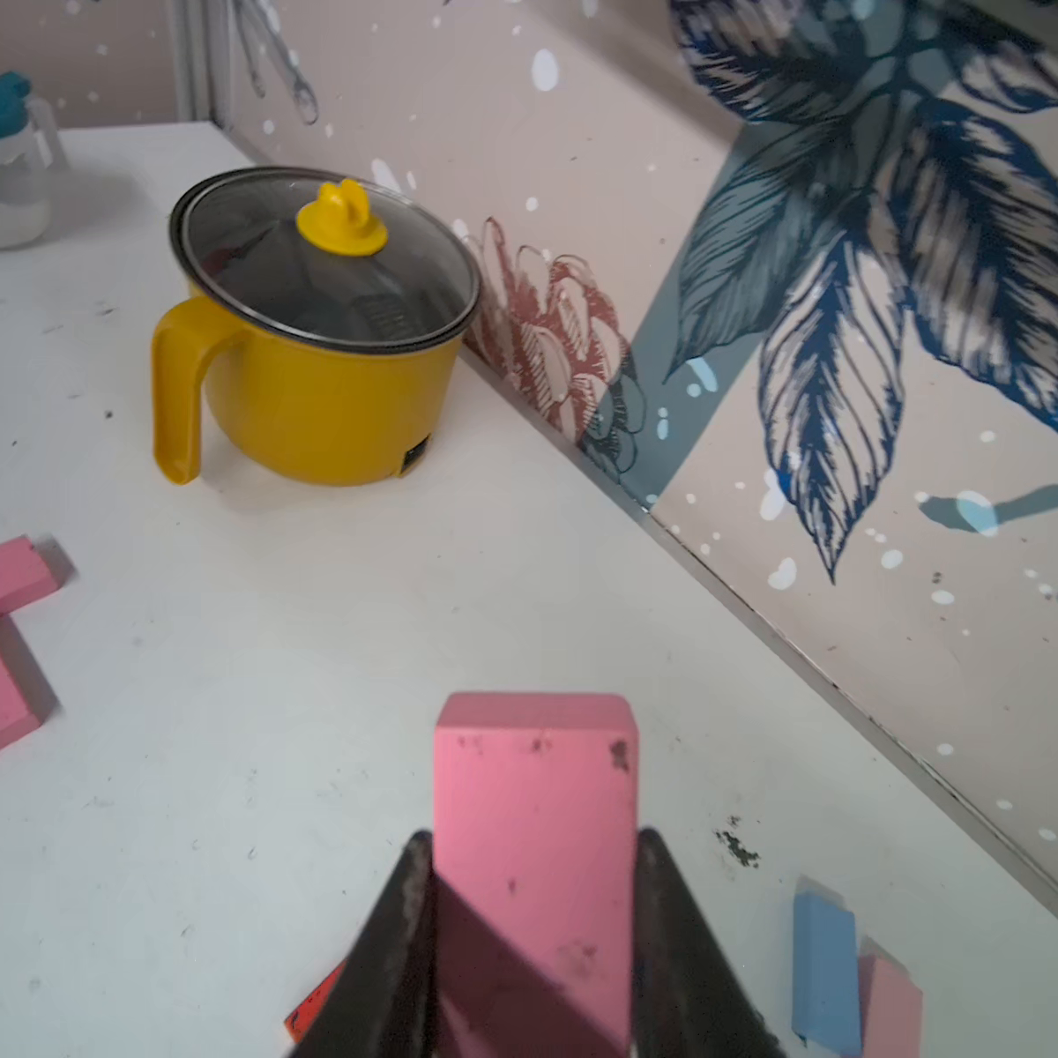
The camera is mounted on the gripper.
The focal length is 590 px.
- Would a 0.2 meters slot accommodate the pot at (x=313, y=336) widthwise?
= Yes.
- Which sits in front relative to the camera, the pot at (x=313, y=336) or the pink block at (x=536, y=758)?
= pink block
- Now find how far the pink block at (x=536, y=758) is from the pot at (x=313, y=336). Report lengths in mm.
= 274
